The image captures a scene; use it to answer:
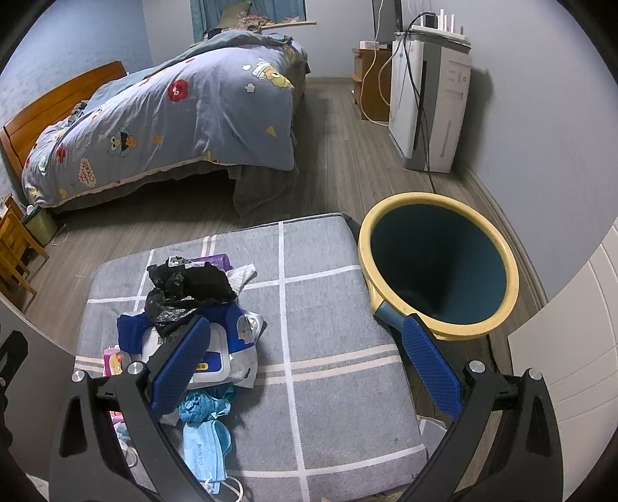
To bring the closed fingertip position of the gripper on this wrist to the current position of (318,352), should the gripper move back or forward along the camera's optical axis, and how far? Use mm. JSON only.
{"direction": "forward", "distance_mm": 125}

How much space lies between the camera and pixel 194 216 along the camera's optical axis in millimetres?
805

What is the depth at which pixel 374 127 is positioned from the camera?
4.146 feet

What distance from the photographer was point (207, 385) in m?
0.191

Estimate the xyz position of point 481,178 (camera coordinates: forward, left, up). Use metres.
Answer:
(0.723, -0.696, 0.295)

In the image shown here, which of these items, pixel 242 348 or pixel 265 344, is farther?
pixel 265 344

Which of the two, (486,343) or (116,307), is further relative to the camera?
(486,343)

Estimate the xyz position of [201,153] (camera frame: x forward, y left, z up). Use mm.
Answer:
(622, 317, 301)

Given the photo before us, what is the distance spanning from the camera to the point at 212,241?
381mm

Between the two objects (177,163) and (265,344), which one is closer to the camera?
(265,344)

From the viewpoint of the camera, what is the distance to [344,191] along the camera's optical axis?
0.828m

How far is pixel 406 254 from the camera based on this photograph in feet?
1.467

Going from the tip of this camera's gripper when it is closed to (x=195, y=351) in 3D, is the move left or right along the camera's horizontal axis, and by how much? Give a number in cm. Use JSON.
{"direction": "left", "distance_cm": 4.9}

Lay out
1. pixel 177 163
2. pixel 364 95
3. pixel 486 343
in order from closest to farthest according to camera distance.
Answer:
pixel 486 343 < pixel 177 163 < pixel 364 95

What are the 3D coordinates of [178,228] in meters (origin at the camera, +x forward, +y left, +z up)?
(0.769, 0.460, 0.088)

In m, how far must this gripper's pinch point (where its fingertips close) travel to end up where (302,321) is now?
0.160

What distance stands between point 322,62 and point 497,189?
2.765m

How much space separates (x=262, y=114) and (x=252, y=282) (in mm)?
466

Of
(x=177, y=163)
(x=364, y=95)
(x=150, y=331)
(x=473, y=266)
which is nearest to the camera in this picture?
(x=150, y=331)

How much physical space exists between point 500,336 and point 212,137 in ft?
3.082

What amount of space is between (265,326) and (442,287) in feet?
1.300

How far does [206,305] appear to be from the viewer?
20.5 centimetres

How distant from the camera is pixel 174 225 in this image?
2.571 feet

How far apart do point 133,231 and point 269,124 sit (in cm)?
70.5

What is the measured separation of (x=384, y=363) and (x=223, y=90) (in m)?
0.704

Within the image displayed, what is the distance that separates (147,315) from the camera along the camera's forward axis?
190 millimetres

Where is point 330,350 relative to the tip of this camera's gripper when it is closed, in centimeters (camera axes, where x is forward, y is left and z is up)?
(12.6, -2.6, -7.4)
